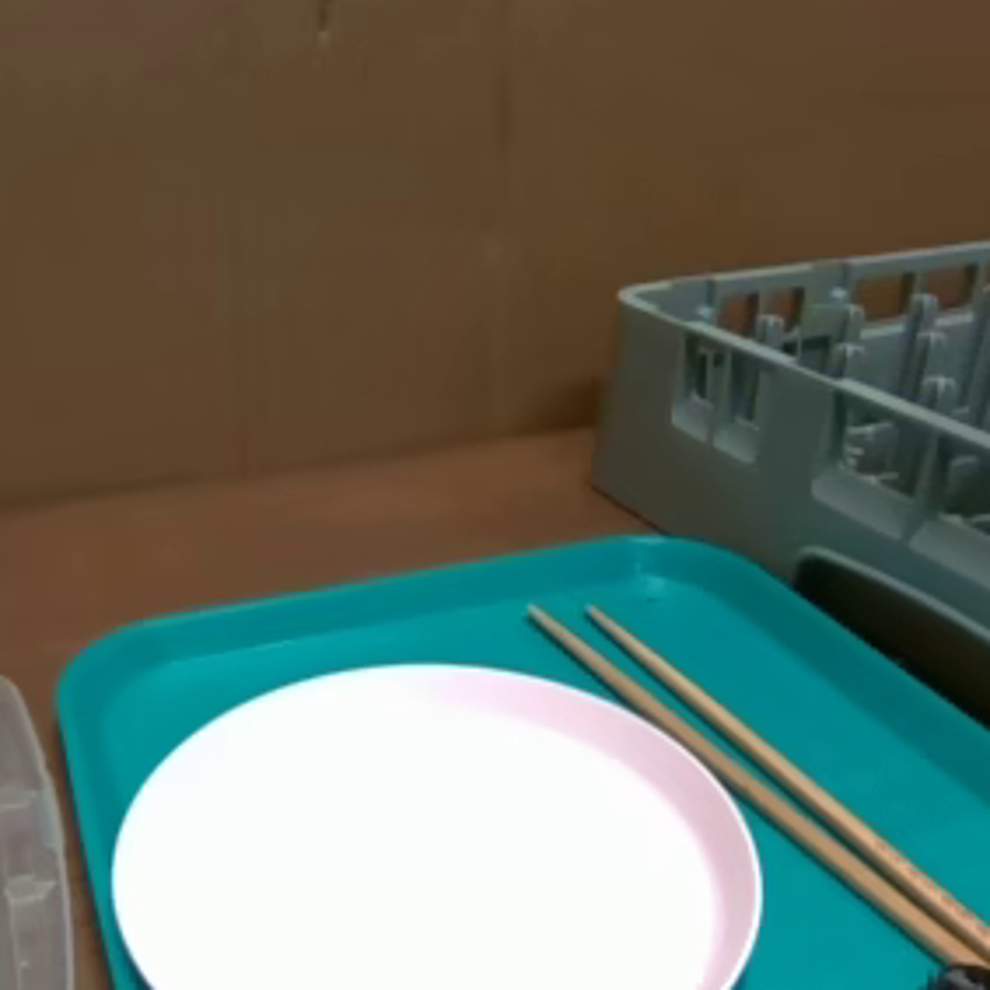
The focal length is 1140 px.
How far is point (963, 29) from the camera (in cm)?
66.0
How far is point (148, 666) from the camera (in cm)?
45.1
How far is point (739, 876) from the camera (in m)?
0.33
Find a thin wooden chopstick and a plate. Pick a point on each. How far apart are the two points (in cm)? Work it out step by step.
Thin wooden chopstick: at (837, 816), depth ≈ 36.7 cm
Plate: at (442, 883), depth ≈ 34.5 cm
Difference across the image ≈ 13.0 cm
Depth difference = 36.7 − 34.5 = 2.2 cm
Distance = √(difference across the image² + depth difference²) = √(13.0² + 2.2²) = 13.2 cm
